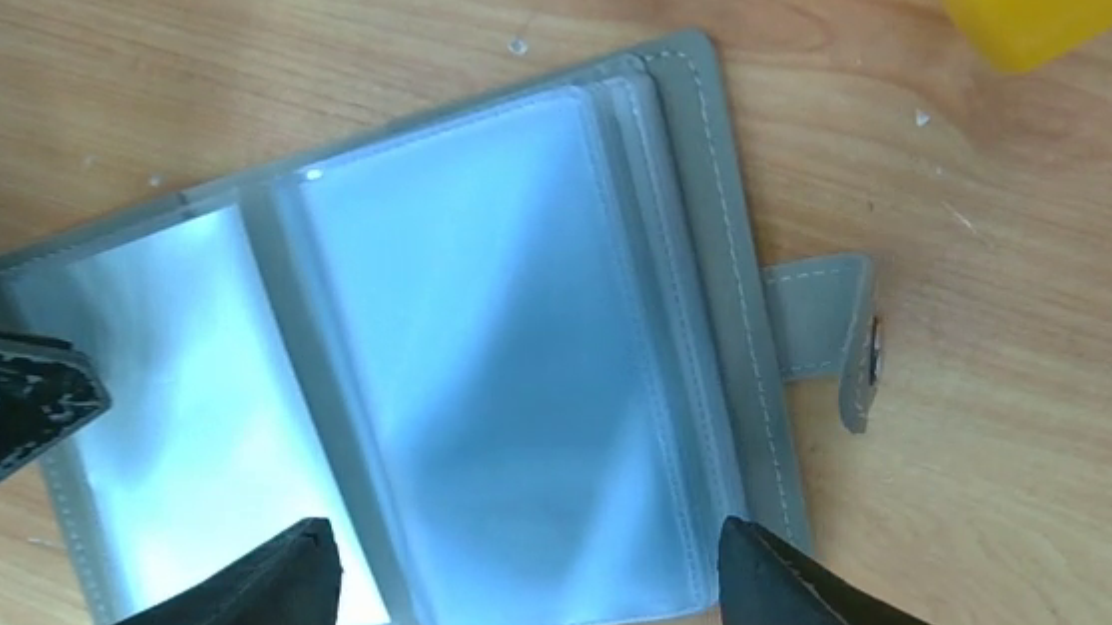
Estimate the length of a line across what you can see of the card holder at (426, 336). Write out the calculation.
Real span ~ 17.6 cm
Edge pixels: (63, 522), (867, 264)
Apparent span = sqrt((867 - 63)**2 + (522 - 264)**2) = 844 px
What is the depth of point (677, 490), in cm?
16.1
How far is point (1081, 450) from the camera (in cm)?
15.3
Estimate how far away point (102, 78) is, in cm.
16.3
